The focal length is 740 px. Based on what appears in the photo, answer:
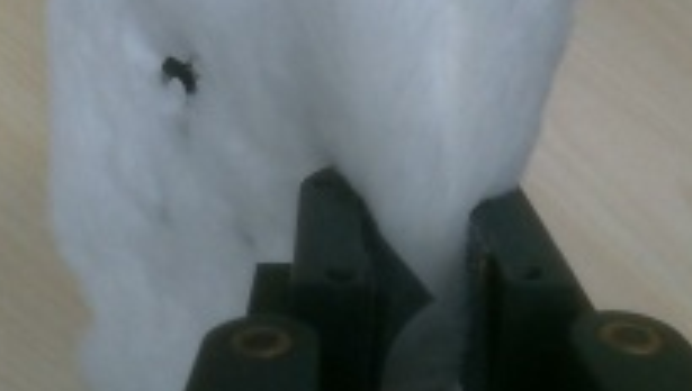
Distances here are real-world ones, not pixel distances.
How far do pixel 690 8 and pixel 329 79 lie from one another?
0.182 meters

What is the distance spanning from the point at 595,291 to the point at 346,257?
17.5cm

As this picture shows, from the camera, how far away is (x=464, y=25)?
3.48 inches

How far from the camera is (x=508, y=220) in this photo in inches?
3.55

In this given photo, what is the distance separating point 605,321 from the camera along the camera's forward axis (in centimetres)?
7.5

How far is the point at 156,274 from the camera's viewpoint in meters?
0.167

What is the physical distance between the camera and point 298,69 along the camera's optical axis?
0.334 ft

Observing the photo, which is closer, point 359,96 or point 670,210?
point 359,96

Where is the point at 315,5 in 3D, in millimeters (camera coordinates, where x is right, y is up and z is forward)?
(-4, 24, 93)

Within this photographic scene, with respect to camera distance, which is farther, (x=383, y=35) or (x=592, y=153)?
(x=592, y=153)

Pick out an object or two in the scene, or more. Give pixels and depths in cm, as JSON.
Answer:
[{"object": "plush toy", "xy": [298, 52], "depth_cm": 10.0}]

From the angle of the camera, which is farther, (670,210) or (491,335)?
(670,210)

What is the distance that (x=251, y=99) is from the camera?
0.117 meters

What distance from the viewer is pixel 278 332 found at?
0.239ft

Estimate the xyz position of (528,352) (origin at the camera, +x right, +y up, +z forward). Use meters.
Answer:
(0.019, -0.016, 0.078)

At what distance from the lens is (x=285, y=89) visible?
10.7 centimetres

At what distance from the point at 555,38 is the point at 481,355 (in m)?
0.043

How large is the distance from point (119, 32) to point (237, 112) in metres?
0.048
